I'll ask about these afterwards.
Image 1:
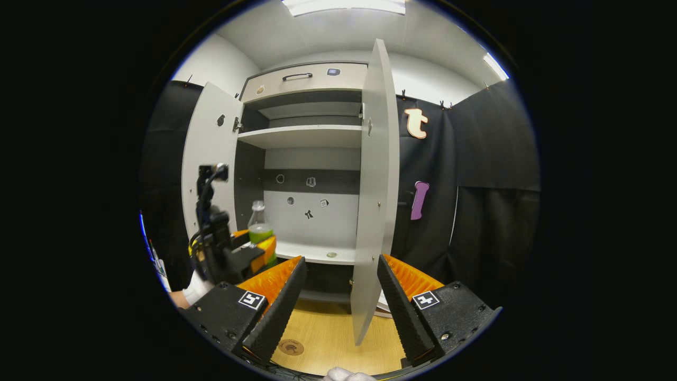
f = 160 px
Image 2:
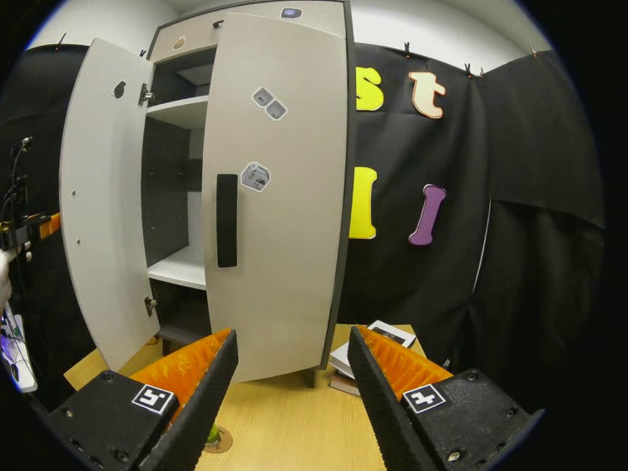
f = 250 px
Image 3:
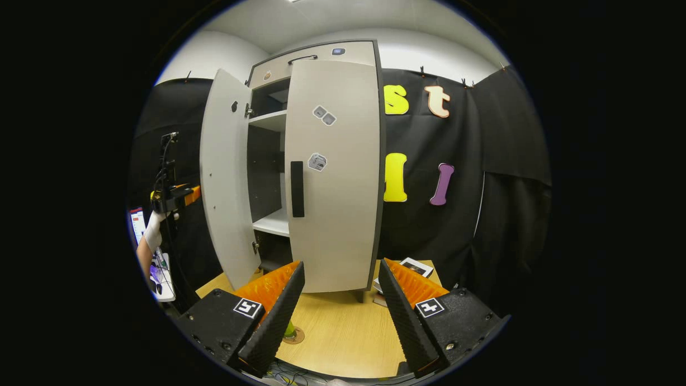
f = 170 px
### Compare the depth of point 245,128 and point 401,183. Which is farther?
point 401,183

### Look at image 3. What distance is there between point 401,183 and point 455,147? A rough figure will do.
approximately 18 inches

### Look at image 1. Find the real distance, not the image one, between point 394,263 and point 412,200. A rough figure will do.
approximately 37 inches

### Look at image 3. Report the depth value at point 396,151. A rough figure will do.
approximately 36 inches

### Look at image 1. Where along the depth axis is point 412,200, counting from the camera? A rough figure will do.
approximately 38 inches

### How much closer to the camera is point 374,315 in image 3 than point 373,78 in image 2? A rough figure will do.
15 inches

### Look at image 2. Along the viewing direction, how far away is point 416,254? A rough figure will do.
approximately 40 inches

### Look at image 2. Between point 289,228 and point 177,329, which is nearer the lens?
point 289,228

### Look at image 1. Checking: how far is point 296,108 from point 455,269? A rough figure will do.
approximately 61 inches

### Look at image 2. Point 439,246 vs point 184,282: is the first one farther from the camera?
yes

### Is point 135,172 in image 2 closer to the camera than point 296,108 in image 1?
yes

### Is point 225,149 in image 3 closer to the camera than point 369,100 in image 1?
no

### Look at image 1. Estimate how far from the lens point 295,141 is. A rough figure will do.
approximately 23 inches

